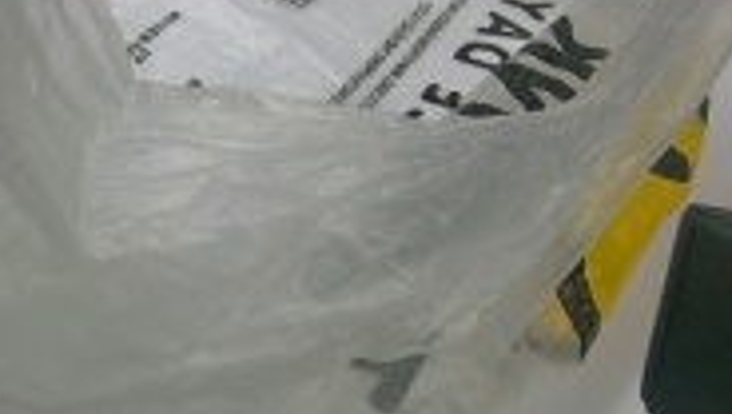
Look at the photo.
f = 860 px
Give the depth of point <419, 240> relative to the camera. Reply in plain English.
From where the picture was taken, point <419, 240> is about 10.1 centimeters away.
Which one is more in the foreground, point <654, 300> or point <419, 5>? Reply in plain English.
Out of point <654, 300> and point <419, 5>, closest to the camera is point <654, 300>.
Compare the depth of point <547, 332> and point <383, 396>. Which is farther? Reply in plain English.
As for point <547, 332> and point <383, 396>, the farther away is point <547, 332>.
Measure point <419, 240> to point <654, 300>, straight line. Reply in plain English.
Point <419, 240> and point <654, 300> sit about 12.5 centimeters from each other.
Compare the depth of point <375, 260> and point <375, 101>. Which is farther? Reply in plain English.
Comparing point <375, 260> with point <375, 101>, the object at greater depth is point <375, 101>.
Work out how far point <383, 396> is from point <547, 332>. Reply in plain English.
A straight line from point <383, 396> to point <547, 332> would be 4.3 centimeters long.
